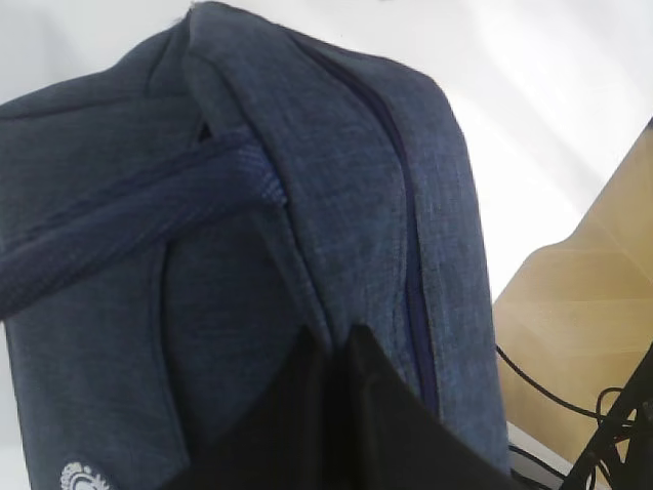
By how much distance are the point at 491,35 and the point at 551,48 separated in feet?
0.256

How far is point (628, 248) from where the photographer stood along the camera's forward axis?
1678 millimetres

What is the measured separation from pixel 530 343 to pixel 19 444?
1.397 m

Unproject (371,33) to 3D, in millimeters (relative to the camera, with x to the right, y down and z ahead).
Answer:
(43, -203, 480)

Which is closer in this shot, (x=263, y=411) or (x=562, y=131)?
(x=263, y=411)

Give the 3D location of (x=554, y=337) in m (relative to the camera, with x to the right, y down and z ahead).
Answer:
(0.673, 0.273, 1.513)

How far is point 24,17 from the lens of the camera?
36.2cm

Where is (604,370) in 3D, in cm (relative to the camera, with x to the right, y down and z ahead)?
(83.7, 37.8, 154.9)

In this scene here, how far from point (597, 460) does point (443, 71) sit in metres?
0.448

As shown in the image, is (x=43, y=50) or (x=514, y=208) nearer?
(x=43, y=50)

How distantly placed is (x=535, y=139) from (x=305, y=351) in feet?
1.643

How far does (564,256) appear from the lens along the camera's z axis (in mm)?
1575

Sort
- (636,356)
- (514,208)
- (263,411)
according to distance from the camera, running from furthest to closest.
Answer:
(636,356) → (514,208) → (263,411)

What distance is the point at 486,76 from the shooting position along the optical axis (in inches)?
20.45

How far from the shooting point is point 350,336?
10.8 cm

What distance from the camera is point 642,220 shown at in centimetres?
172.0

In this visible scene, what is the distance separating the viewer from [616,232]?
5.466ft

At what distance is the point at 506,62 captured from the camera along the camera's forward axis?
531 millimetres

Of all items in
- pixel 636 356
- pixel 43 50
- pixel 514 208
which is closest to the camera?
pixel 43 50

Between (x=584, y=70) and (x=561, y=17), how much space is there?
0.065 meters

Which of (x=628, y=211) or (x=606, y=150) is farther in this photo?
(x=628, y=211)

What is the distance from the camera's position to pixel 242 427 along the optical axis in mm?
77

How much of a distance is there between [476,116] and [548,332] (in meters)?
1.186
